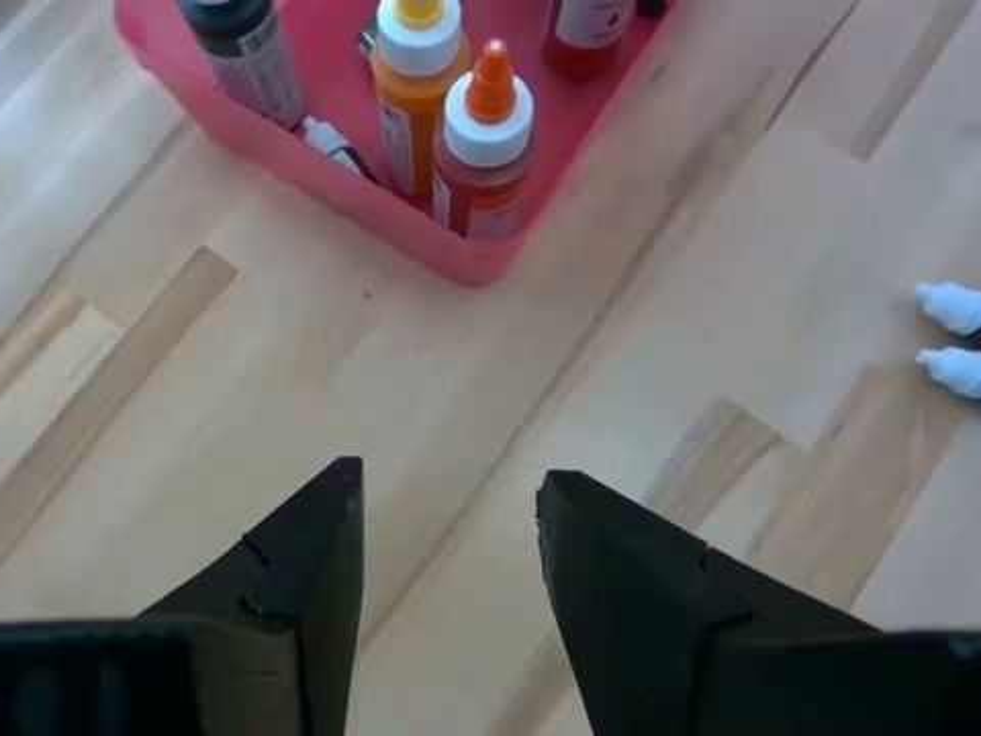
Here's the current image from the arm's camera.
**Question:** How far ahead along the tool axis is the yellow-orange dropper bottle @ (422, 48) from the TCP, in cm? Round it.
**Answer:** About 13 cm.

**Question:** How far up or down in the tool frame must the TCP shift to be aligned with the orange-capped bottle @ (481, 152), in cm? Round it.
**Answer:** Up 5 cm.

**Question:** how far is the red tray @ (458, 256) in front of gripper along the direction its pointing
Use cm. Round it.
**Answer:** About 15 cm.

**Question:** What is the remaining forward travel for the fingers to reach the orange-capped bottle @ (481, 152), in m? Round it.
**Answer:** About 0.12 m.

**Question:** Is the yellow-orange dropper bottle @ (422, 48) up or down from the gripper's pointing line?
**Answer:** Up.

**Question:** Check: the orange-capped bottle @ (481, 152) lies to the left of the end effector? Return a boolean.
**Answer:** False

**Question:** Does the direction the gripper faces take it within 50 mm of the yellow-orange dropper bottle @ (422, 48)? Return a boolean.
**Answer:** False

